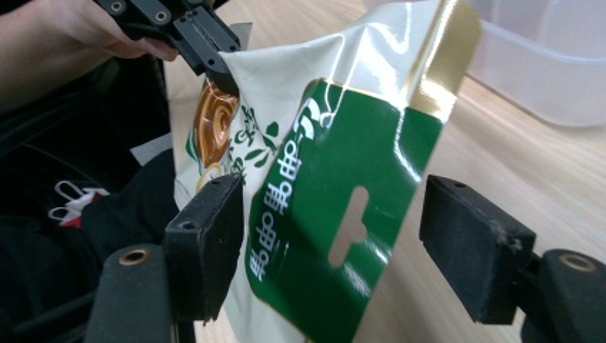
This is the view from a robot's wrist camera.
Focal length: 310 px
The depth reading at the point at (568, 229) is 13 cm.
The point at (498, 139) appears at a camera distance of 17 cm.
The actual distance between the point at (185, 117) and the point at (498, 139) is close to 28 cm.
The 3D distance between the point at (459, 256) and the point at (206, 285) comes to 6 cm.
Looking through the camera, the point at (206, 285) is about 7 cm away.
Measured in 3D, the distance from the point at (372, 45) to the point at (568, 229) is 12 cm.
